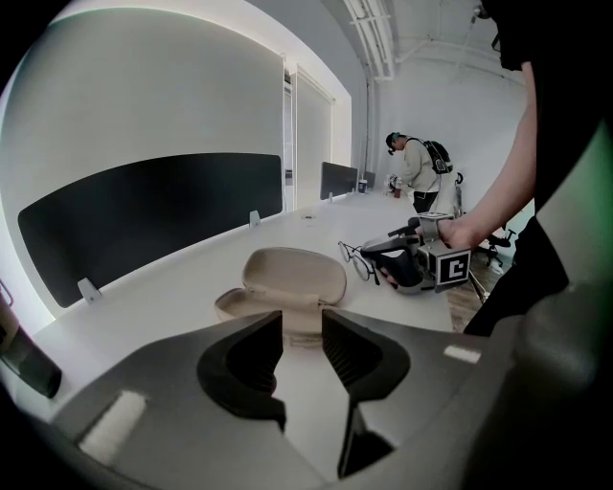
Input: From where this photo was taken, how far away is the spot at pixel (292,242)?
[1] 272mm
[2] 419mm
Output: [2] 419mm
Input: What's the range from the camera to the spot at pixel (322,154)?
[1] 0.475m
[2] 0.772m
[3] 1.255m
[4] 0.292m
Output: [3] 1.255m
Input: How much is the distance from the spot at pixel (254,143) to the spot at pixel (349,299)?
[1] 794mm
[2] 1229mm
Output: [1] 794mm
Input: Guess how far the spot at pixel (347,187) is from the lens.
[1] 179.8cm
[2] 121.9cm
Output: [2] 121.9cm
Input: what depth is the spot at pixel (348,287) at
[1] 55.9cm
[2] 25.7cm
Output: [2] 25.7cm
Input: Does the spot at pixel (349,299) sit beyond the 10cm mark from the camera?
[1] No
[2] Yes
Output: [2] Yes
